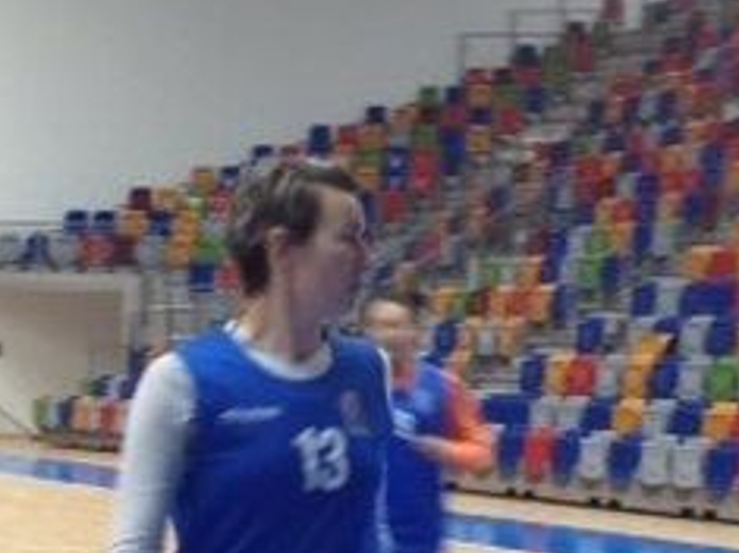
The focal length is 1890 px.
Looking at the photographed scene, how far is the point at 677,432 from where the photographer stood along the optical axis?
629 inches

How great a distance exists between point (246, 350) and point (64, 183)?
24.7 metres

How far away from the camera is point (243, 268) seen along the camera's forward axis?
2722 mm

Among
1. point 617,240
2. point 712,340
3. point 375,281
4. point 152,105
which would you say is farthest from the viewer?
point 152,105

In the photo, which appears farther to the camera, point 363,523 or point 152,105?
point 152,105

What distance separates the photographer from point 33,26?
2697cm

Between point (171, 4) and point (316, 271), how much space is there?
2531cm

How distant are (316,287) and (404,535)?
3.03 metres

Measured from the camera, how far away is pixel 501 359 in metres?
19.1

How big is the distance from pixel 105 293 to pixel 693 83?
30.0ft

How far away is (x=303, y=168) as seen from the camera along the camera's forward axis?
9.02 feet

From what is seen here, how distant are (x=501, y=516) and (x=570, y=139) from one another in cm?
862

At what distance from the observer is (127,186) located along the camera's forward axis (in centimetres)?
2728

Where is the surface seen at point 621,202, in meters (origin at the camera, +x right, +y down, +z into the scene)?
(2.72, -0.80, 20.33)

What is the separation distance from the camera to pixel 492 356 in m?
19.2

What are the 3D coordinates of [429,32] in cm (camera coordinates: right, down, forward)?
(88, -358, 2779)

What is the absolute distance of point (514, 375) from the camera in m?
18.8

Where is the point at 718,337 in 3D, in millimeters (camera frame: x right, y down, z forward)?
(3077, 540, 16533)

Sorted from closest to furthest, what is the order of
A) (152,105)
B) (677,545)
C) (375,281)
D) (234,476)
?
(234,476)
(677,545)
(375,281)
(152,105)

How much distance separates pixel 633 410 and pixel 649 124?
6904 millimetres

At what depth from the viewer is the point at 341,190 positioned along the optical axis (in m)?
2.74

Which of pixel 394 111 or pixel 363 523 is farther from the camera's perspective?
pixel 394 111

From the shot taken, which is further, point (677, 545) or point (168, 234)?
point (168, 234)
